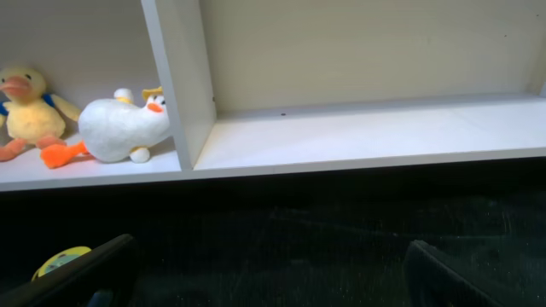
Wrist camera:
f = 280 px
From the lens, pixel (104, 48) is about 42 centimetres away.
Between the white goose at (124, 128) and pixel (460, 177), the more distant from the lens is pixel (460, 177).
From the viewpoint of this photo, pixel (73, 37) is 42 centimetres away.
In camera coordinates, pixel (306, 67) has a depth of 45 centimetres.
